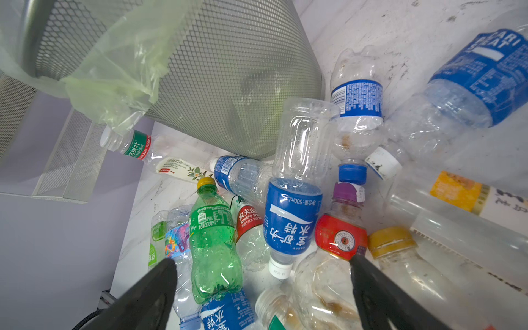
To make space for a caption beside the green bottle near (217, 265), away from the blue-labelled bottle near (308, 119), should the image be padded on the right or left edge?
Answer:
left
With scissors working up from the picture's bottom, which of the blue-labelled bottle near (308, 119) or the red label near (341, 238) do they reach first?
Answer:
the red label
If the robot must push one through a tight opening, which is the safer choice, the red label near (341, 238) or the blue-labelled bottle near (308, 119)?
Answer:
the red label
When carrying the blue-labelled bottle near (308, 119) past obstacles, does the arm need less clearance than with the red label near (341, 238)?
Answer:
no
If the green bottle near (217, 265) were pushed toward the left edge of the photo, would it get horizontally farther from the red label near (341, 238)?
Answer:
yes
